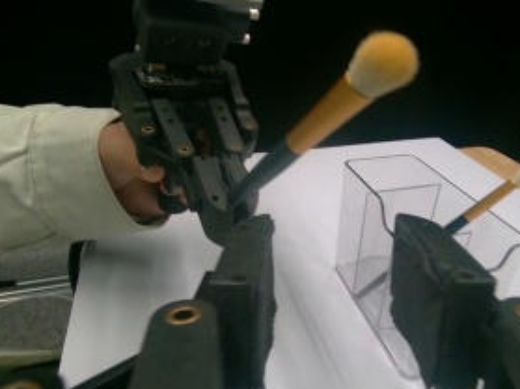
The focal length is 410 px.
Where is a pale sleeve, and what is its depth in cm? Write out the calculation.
Position in the image: (6, 185)
Opposite edges: (26, 108), (26, 244)
Apparent size = 244 - 108 = 136 px
Physical size: about 9.9 cm
Depth = focal length * physical size / apparent size = 410 * 9.9 / 136 = 29.8 cm
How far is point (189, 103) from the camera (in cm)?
22.9
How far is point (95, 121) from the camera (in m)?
0.28
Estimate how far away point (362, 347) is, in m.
0.28
